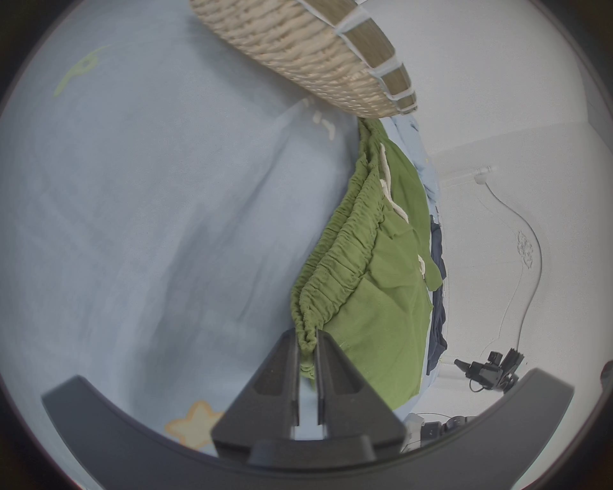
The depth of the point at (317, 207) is 12.1 cm.
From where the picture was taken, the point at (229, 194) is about 7.6 cm away.
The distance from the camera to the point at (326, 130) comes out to 14.5 cm.
